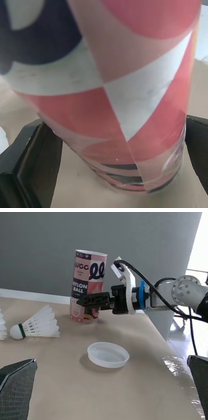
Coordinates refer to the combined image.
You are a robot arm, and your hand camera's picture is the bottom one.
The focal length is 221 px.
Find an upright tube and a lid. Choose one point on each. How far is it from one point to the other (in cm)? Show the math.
Upright tube: pixel (89, 271), depth ≈ 45.4 cm
Lid: pixel (108, 355), depth ≈ 36.5 cm
Offset across the image ≈ 17.3 cm
Depth offset = 45.4 − 36.5 = 8.9 cm
Total distance = √(offset across the image² + depth offset²) = √(17.3² + 8.9²) = 19.5 cm
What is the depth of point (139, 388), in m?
0.296
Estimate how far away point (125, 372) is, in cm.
32.9
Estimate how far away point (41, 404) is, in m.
0.242
